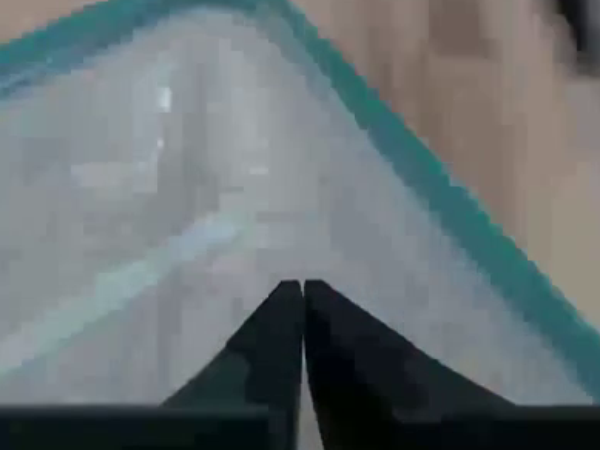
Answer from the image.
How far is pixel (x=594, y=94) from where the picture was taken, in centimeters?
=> Approximately 18.8 centimeters.
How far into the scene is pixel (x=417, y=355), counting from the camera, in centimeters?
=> It's roughly 7.3 centimeters from the lens.
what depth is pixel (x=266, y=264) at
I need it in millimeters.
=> Around 163 millimeters.
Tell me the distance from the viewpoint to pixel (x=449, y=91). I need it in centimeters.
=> About 18.5 centimeters.
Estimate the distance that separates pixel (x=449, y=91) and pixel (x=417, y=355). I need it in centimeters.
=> 13.5 centimeters
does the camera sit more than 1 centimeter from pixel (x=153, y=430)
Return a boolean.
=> True
